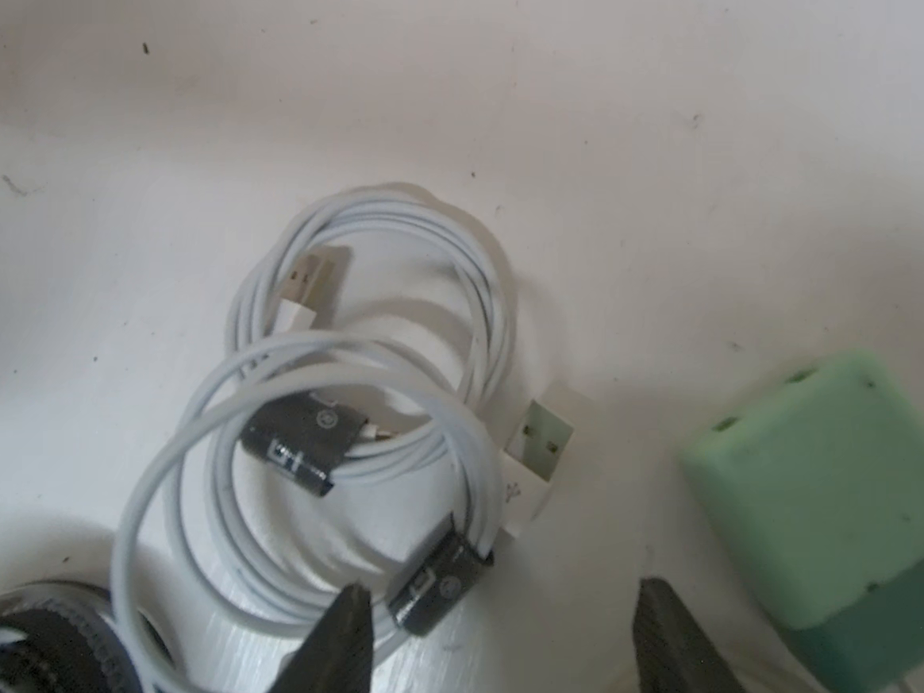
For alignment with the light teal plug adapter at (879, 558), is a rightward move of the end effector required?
Yes.
